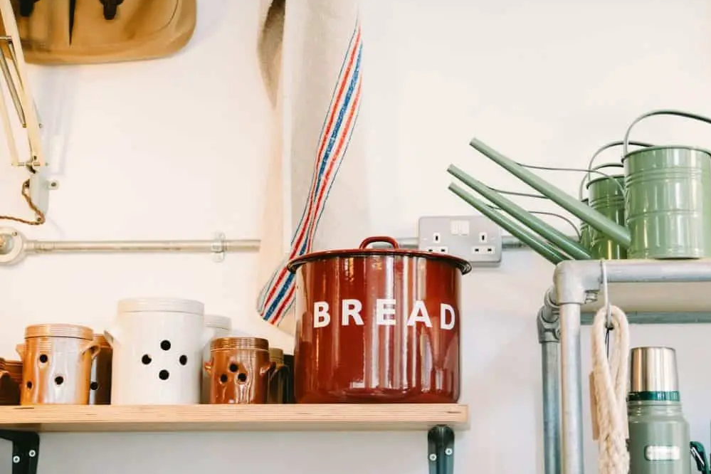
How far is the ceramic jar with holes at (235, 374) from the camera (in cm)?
120.9
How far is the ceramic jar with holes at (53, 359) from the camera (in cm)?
120.3
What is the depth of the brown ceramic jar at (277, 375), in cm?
125.8
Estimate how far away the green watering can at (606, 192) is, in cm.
124.1
